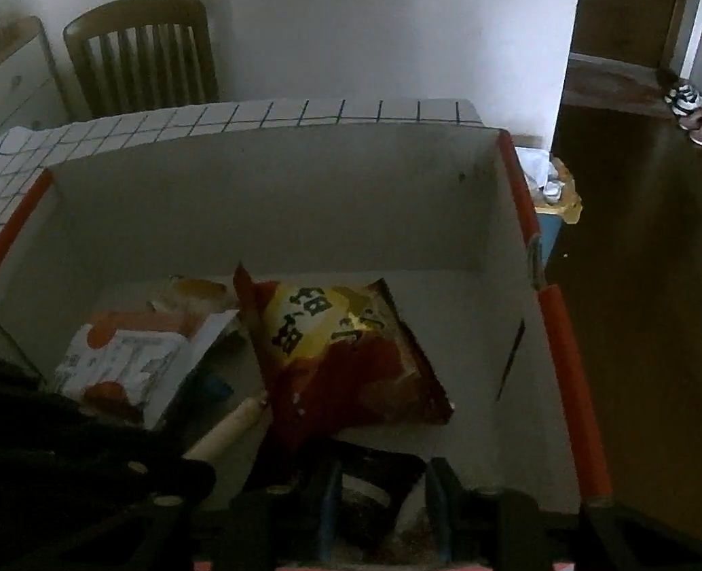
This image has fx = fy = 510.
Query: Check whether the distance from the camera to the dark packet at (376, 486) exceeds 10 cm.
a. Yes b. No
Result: a
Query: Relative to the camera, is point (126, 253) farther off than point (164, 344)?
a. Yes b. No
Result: a
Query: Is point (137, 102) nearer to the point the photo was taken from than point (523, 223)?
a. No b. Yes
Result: a
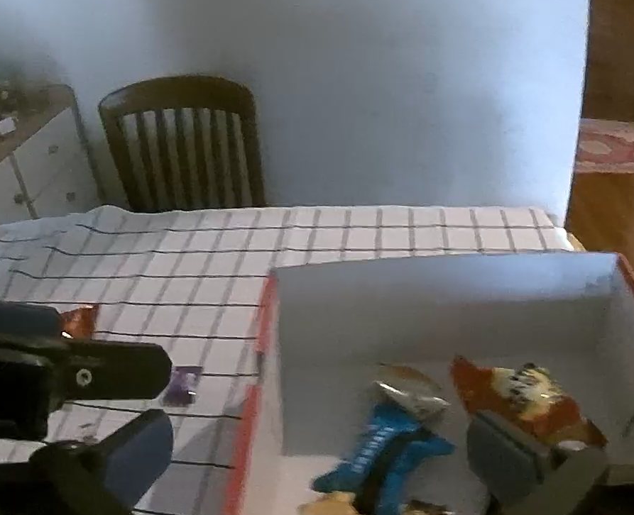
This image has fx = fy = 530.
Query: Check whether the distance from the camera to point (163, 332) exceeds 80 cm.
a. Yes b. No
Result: b
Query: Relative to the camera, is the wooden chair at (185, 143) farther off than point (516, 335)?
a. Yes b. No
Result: a
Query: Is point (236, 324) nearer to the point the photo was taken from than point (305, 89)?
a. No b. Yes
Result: b
